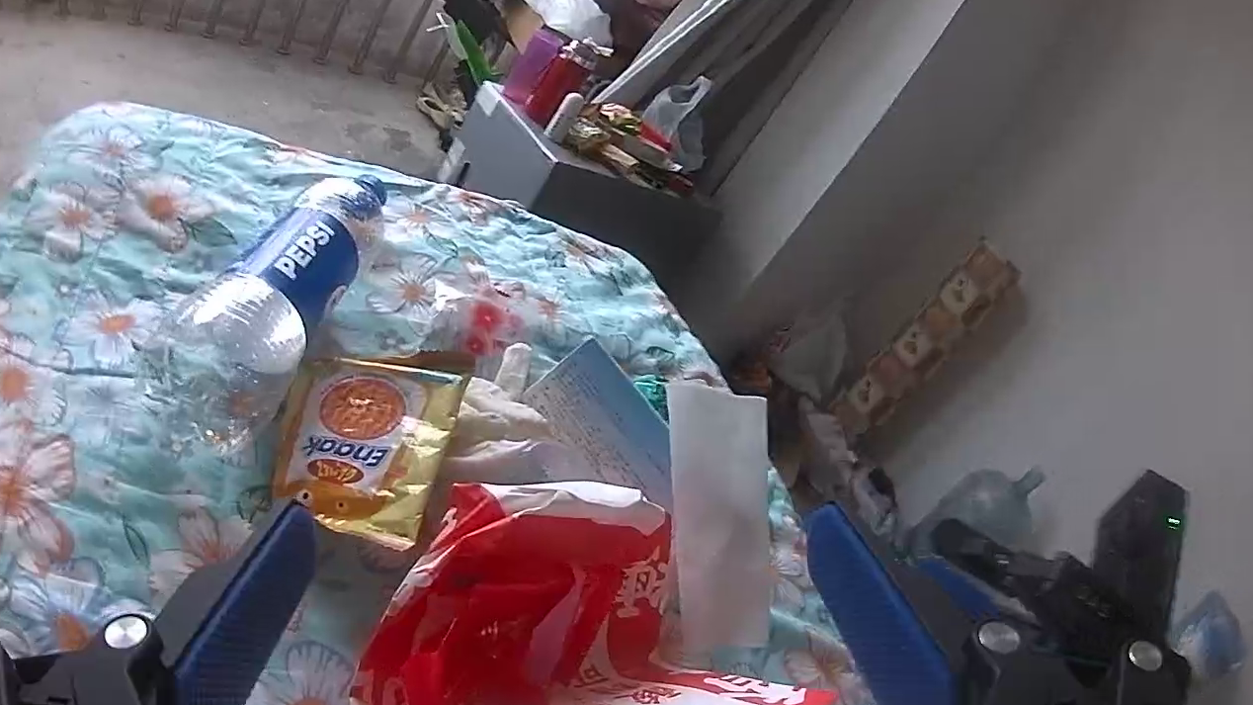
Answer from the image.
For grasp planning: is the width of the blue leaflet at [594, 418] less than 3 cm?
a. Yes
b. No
b
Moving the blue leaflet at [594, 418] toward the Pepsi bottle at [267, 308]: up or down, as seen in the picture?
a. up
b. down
a
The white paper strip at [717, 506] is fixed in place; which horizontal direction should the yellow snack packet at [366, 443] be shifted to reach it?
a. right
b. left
a
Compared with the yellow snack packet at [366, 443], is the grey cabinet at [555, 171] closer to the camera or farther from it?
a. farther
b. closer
a
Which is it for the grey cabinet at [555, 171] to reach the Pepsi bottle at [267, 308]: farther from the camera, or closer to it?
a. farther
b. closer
b
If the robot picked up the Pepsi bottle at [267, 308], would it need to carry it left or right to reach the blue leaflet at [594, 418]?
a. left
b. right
b
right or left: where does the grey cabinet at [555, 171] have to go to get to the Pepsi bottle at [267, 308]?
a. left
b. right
a
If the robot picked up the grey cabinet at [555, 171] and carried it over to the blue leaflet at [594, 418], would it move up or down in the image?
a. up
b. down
b
